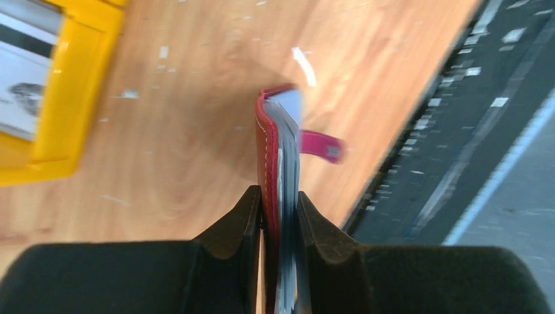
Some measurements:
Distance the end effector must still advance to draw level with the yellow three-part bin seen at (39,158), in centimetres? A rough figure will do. Approx. 3 cm
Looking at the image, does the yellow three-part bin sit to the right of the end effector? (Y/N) N
